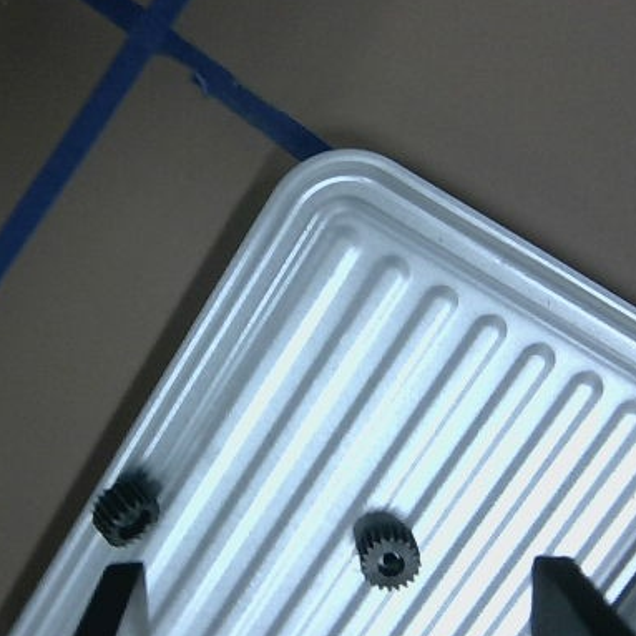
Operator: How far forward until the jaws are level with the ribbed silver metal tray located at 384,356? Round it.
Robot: 12 centimeters.
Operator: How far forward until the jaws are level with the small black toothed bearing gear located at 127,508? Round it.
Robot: 10 centimeters.
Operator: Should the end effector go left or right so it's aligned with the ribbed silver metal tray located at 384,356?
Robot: Right, I think.
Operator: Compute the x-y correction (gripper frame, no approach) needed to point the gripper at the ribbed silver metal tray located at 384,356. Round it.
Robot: Aligning the claw with the ribbed silver metal tray located at 384,356 in gripper coordinates takes 2 centimeters to the right and 3 centimeters up.
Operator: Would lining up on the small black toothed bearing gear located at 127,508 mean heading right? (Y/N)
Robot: N
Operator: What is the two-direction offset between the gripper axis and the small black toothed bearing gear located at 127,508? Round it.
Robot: The gripper should go 6 centimeters to the left and 2 centimeters down.
